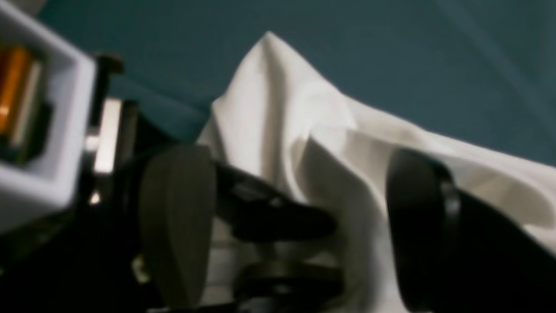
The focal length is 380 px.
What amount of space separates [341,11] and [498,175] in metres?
0.168

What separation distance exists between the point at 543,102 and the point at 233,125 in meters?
0.165

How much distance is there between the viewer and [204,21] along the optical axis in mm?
357

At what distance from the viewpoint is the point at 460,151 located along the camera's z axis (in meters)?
0.199

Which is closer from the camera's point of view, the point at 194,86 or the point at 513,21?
the point at 513,21

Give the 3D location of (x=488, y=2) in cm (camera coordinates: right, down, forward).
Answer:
(12.9, -9.3, 23.5)

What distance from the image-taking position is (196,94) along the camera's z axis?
321mm

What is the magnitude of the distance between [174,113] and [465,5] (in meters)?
0.225

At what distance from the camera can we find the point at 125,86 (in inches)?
14.35

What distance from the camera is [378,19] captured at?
0.268 m

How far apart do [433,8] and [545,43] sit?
0.072 metres

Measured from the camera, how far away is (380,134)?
21.8cm

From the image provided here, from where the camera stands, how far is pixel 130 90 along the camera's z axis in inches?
14.15

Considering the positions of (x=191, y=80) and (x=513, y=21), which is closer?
(x=513, y=21)

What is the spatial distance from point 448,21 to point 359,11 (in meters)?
0.064

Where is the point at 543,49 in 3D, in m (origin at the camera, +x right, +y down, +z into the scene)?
(0.145, -0.059, 0.207)

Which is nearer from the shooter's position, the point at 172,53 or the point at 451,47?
the point at 451,47

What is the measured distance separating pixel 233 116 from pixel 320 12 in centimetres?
12.7

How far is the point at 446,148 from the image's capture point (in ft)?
0.665

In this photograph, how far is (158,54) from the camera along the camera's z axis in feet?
1.200

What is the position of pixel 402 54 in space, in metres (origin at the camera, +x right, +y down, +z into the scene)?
(0.079, -0.064, 0.246)
